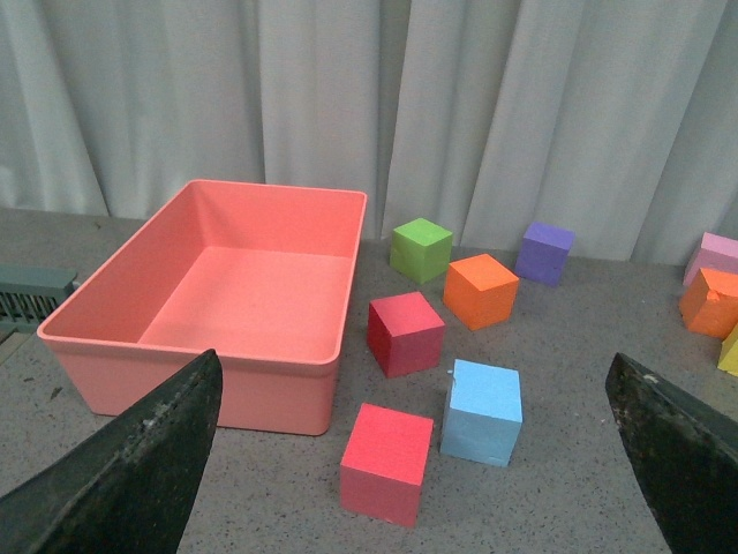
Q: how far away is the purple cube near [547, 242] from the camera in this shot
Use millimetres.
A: about 628 mm
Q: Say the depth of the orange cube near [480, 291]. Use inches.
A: about 20.8 in
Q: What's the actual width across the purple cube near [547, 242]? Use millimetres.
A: about 59 mm
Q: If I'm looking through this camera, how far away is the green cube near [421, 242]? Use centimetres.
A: about 61.7 cm
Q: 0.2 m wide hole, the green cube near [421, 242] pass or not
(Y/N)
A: Y
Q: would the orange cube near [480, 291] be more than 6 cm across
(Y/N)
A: Y
